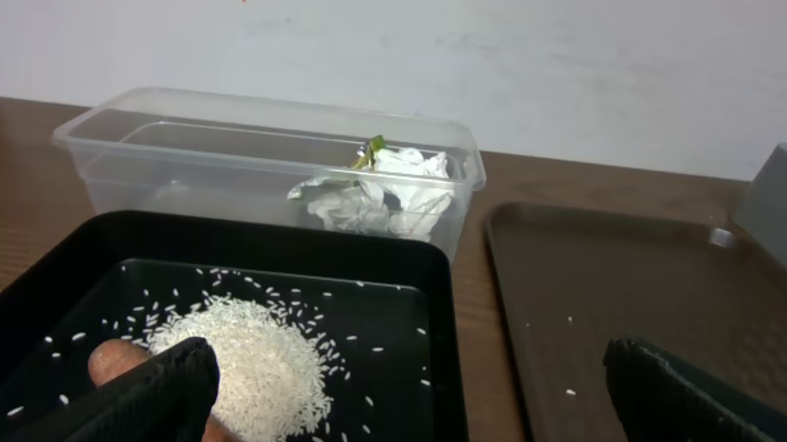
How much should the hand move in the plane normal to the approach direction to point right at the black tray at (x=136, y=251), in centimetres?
Aligning the claw with the black tray at (x=136, y=251) in the tool frame takes 21.7 centimetres to the left and 11.0 centimetres down.
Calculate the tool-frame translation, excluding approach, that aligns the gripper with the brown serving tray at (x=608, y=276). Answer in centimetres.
You'd move 18.7 centimetres to the right and 16.4 centimetres down.
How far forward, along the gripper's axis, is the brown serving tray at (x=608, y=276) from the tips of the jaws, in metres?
Something like 0.263 metres.
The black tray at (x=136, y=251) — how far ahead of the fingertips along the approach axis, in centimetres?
21.8 centimetres along the approach axis.
